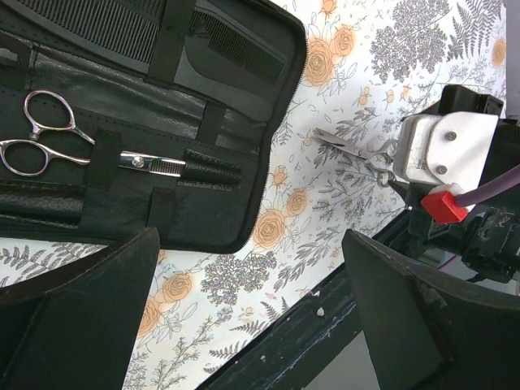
From the wrist camera view, how far is the black case at [190, 80] from the fingertips in millimetres? No need to be exact. Answer in JSON. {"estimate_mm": 147}
need to line the fingers up with the scissors at [161, 166], which way, left or right? Answer in JSON. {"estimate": "left"}
How far forward must the end effector still travel before its fingertips draw even with the scissors at [161, 166] in millimetres? No need to be exact. Answer in JSON. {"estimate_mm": 92}
